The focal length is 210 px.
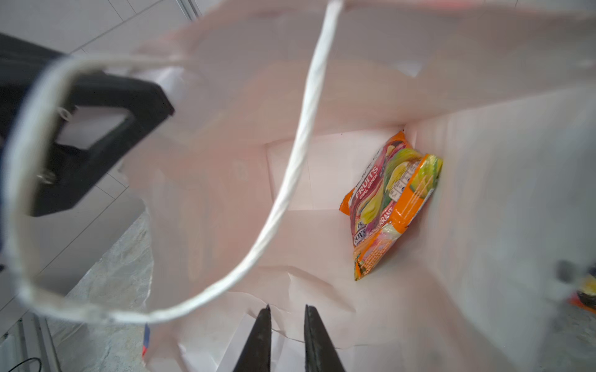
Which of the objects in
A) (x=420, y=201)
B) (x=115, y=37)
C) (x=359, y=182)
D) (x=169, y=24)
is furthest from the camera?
(x=169, y=24)

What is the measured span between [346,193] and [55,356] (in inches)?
23.04

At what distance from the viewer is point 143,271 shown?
0.42 m

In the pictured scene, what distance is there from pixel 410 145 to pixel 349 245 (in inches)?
5.61

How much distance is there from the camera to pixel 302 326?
20.4cm

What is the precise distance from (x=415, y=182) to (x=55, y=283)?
774 millimetres

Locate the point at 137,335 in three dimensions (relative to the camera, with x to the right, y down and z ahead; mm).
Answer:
(-246, 207, 343)

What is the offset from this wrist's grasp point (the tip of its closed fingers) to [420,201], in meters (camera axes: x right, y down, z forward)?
(0.135, -0.049, 0.115)

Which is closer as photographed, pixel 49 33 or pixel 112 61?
pixel 112 61

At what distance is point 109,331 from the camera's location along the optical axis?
1.198 ft

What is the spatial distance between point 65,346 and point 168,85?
0.54m

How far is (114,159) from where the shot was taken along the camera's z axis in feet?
0.36

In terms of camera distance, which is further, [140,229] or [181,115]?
[140,229]

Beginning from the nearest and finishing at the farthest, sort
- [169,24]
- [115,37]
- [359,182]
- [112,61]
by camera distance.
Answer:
1. [112,61]
2. [359,182]
3. [115,37]
4. [169,24]

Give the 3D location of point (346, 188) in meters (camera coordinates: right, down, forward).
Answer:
(0.096, -0.018, 0.340)

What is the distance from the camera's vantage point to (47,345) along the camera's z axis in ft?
1.30

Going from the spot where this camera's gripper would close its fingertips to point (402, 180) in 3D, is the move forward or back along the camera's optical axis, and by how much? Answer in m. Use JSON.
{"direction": "forward", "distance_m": 0.121}

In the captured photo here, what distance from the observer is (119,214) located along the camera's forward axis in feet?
1.87

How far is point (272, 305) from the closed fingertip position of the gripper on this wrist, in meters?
0.14

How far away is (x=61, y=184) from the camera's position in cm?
10.6

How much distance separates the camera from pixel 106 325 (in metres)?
0.38

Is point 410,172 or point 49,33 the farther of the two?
point 49,33

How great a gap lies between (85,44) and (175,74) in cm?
60.0

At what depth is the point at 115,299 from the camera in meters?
0.41

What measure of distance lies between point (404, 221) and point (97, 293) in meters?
0.58

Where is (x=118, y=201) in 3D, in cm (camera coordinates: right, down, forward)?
(-45.2, 0.2, 56.0)

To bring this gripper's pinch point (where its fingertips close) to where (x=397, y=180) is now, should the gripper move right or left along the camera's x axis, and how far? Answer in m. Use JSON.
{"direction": "right", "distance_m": 0.119}
